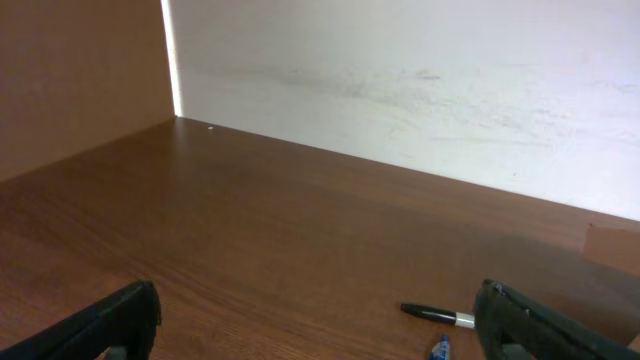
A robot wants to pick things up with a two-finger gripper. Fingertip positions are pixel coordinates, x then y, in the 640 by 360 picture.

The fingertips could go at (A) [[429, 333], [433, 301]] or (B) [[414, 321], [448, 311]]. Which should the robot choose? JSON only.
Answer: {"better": "A", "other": "slips"}

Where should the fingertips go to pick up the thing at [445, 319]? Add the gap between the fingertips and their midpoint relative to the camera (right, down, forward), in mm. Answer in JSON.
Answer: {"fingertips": [[433, 304], [434, 330]], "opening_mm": 32, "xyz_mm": [110, 133, 315]}

